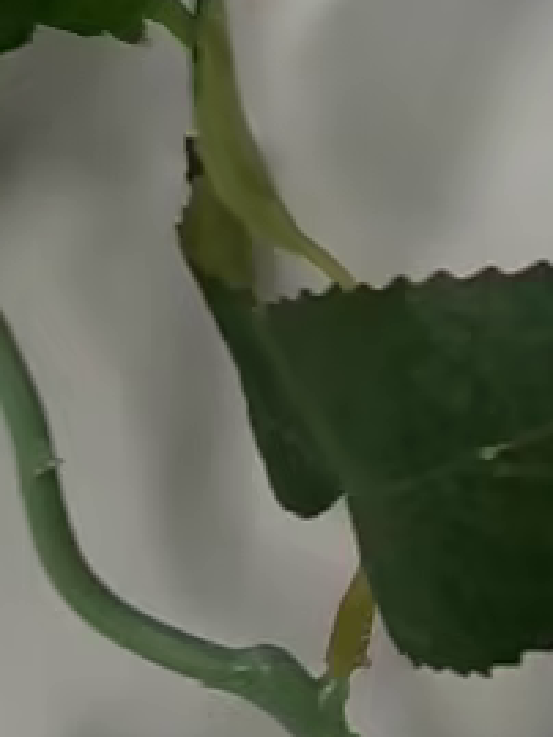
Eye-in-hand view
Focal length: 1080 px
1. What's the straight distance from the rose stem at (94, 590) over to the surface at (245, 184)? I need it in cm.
around 5.8 cm
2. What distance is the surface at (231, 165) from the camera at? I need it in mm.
around 148 mm
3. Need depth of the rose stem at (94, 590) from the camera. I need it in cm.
around 14.2 cm
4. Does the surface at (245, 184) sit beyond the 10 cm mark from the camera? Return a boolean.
true
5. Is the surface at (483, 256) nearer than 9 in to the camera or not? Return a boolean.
true
